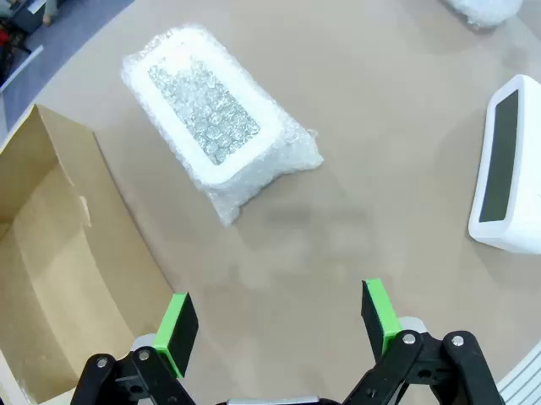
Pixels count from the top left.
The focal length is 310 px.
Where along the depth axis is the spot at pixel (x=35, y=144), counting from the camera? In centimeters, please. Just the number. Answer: 24
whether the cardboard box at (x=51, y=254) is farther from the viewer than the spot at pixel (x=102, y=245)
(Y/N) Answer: Y
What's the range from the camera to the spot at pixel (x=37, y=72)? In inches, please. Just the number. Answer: 62
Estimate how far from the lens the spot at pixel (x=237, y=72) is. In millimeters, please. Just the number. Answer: 212
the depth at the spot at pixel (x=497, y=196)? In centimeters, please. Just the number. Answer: 18
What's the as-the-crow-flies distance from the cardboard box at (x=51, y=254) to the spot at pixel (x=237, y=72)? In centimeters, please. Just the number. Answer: 29
